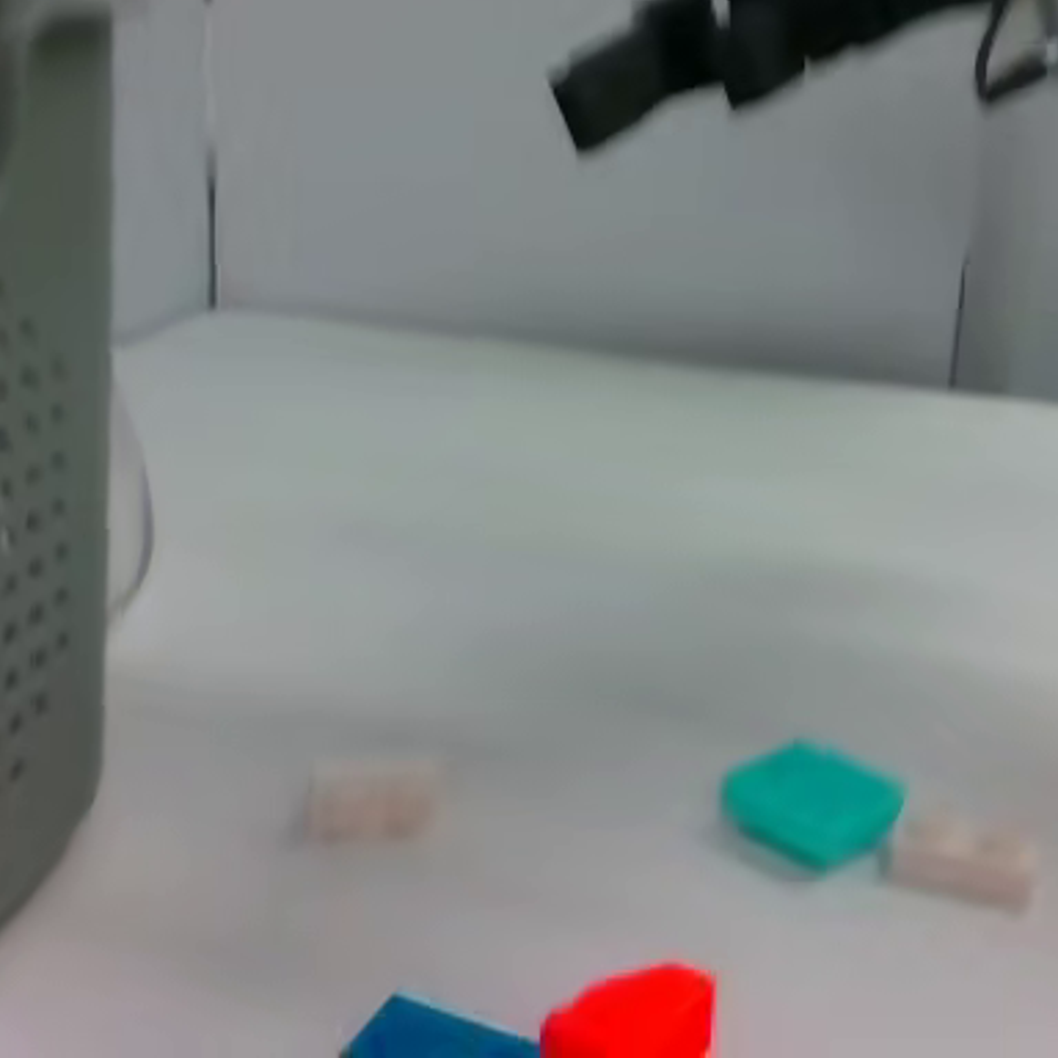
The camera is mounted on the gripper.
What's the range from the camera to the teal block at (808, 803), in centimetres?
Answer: Roughly 39.8 centimetres.
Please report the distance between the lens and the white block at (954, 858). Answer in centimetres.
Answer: 38.2 centimetres.
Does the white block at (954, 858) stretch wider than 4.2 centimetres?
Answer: no
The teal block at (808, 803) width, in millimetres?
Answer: I'd say 36 millimetres.
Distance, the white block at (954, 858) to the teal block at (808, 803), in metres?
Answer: Around 0.035 metres, point to point.
